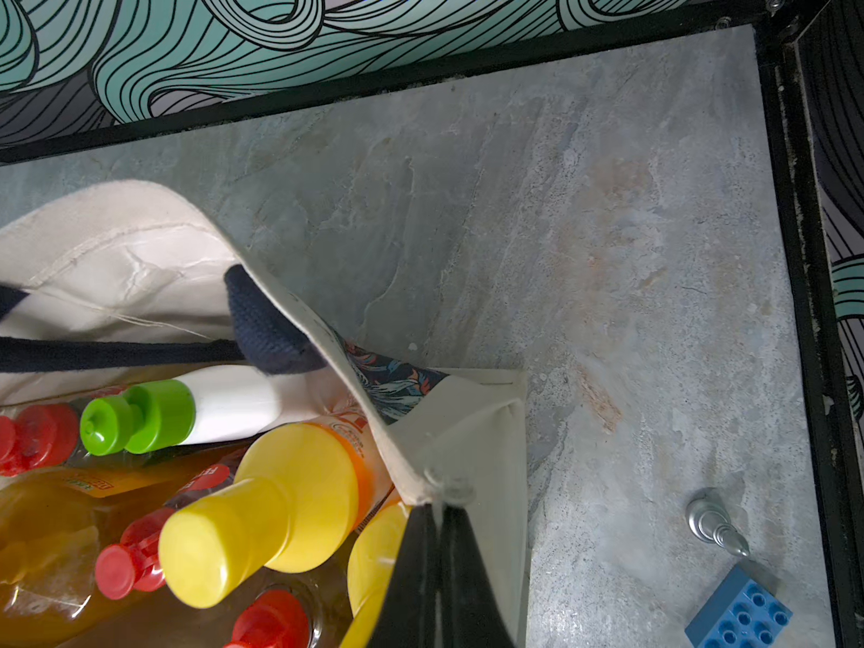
The distance of the yellow cap at (266, 505) from the blue toy brick at (739, 609) is about 33.3 centimeters.
The yellow cap at (266, 505) is approximately 3.0 centimeters in width.
The camera is separated from the blue toy brick at (739, 609) by 25.9 centimeters.
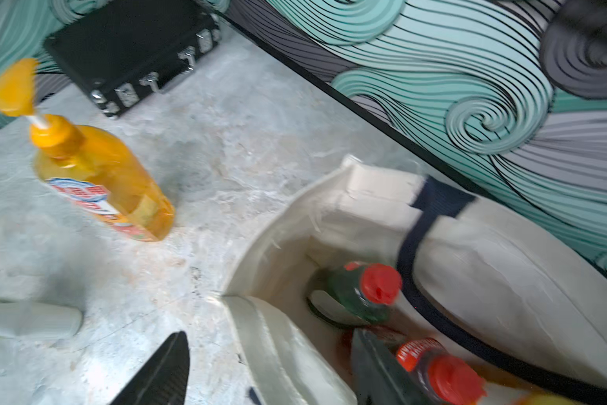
The black hard case at (133, 41) is approximately 29.8 centimeters in width.
The camera is separated from the black hard case at (133, 41) by 52.7 centimeters.
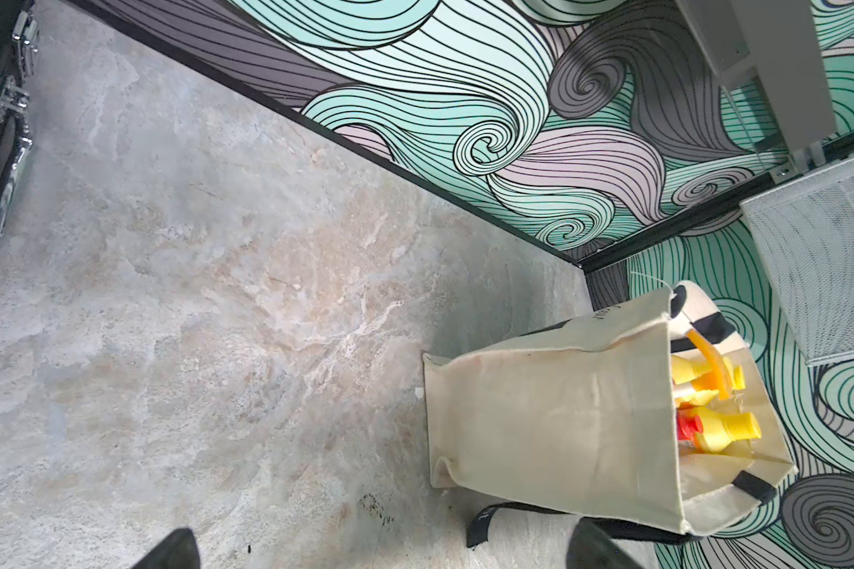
The camera is separated from the cream shopping bag at (547, 437) by 32.9 centimeters.
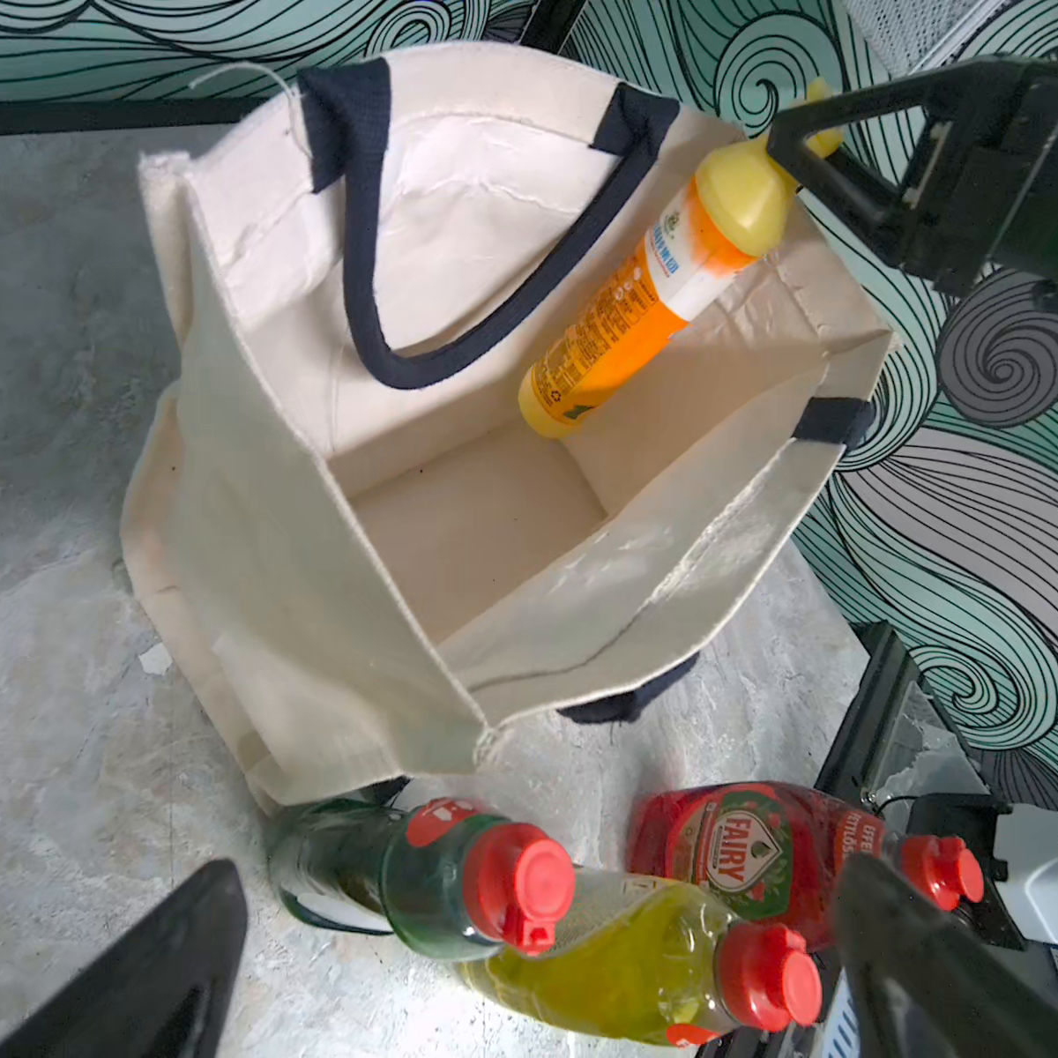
The camera is separated from the orange bottle at (618, 339) by 35.1 centimeters.
